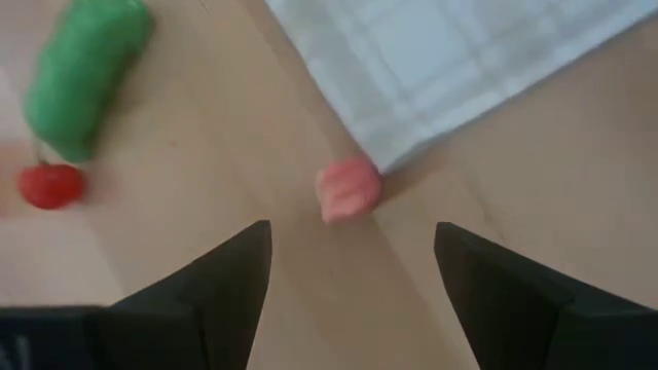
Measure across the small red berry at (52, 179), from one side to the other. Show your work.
Real size: about 2.3 cm
Opposite edges: (52, 164), (52, 209)
Size in the image = 209 - 164 = 45 px
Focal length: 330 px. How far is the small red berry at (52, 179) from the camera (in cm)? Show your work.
Depth = focal length * real size / size in the image = 330 * 2.3 / 45 = 16.9 cm
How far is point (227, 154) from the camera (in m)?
0.170
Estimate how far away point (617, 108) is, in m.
0.138
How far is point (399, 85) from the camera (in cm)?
14.4
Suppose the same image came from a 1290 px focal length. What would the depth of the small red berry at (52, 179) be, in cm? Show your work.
Depth = focal length * real size / size in the image = 1290 * 2.3 / 45 = 65.9 cm
